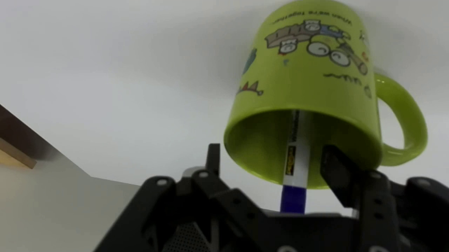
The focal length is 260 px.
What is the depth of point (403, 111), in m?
0.19
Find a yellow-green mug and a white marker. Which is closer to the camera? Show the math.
Yellow-green mug: pixel (309, 70), depth: about 12.2 cm
White marker: pixel (300, 157), depth: about 16.1 cm
Comparison: 12.2 < 16.1
Answer: yellow-green mug
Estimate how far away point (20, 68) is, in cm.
31.9
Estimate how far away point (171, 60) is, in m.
0.25
